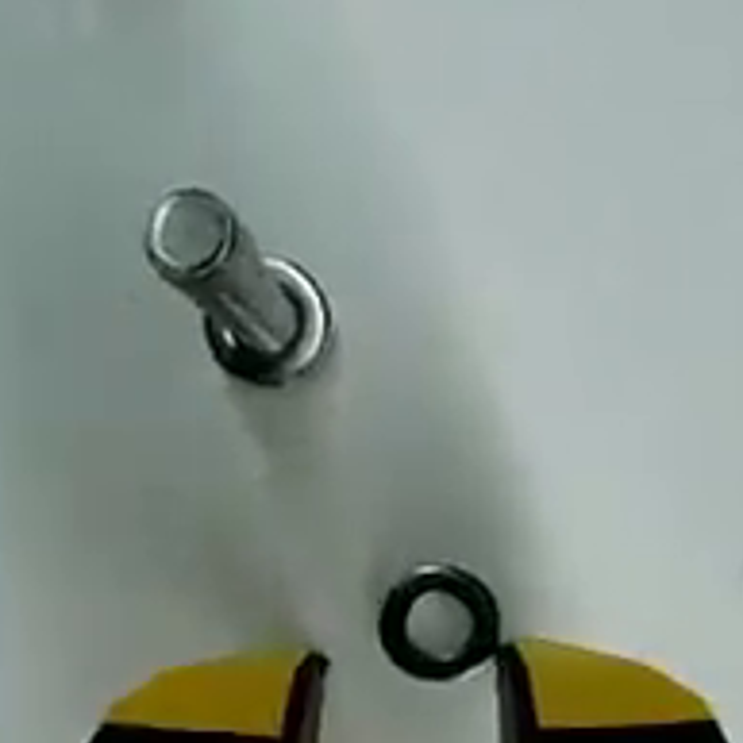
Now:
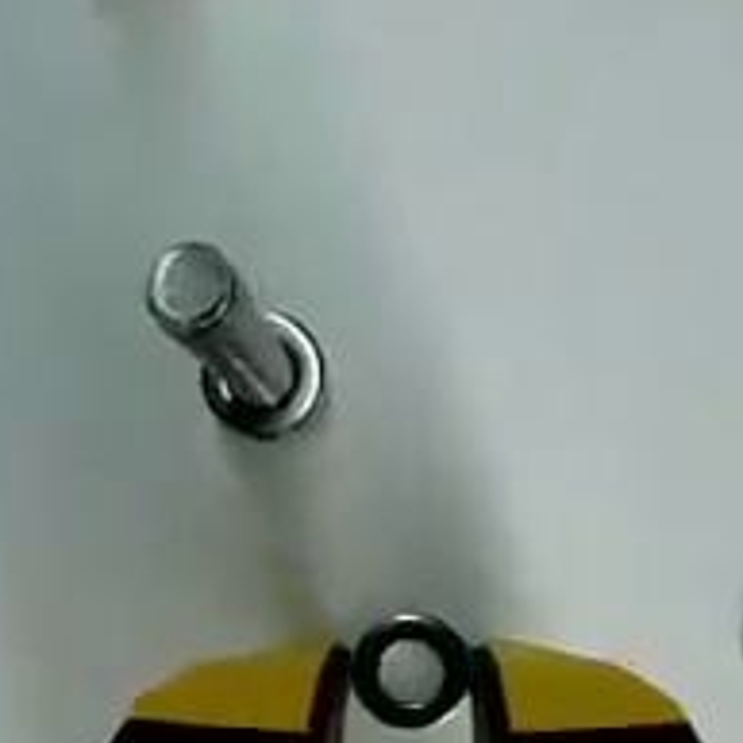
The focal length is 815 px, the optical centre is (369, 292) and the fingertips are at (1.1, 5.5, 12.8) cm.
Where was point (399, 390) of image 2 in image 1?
[407, 336]
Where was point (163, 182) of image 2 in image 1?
[162, 132]
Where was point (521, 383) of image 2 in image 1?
[528, 330]
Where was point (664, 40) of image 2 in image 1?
out of view
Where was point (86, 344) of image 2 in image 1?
[89, 297]
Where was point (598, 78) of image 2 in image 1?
[597, 28]
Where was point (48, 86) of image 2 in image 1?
[44, 38]
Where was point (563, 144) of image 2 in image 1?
[563, 93]
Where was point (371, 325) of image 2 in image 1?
[377, 272]
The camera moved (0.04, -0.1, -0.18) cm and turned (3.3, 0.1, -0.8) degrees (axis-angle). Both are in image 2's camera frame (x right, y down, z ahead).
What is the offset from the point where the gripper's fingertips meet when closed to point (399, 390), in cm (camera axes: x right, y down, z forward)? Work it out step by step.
Match in image 1: (407, 336)
Lens distortion: small
With the camera's turn undone = (407, 336) rotated by (-3.3, -0.1, 0.8) degrees = (405, 384)
Disparity in x = 405 - 399 = 6 px, too small to triangulate
Estimated depth ≈ 13.7 cm
Right of the camera = (x - centre x) × depth / focal length = (399 - 369) × 13.7 / 815 = 0.5 cm
Down from the camera = (y - centre y) × depth / focal length = (390 - 292) × 13.7 / 815 = 1.6 cm
From the fingertips = (right, down, depth) - fingertips = (0.5, 1.6, 13.7) - (1.1, 5.5, 12.8) = (-0.6, -3.9, 0.9) cm
Between the fingers? no
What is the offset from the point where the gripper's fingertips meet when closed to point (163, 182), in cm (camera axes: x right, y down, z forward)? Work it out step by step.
Match in image 1: (162, 132)
Lens distortion: small
With the camera's turn undone = (162, 132) rotated by (-3.3, -0.1, 0.8) degrees = (164, 177)
Disparity in y = 177 - 182 = -5 px, too small to triangulate
Estimated depth ≈ 14.7 cm
Right of the camera = (x - centre x) × depth / focal length = (163 - 369) × 14.7 / 815 = -3.7 cm
Down from the camera = (y - centre y) × depth / focal length = (182 - 292) × 14.7 / 815 = -2.0 cm
From the fingertips = (right, down, depth) - fingertips = (-3.7, -2.0, 14.7) - (1.1, 5.5, 12.8) = (-4.8, -7.5, 1.9) cm
Between the fingers? no
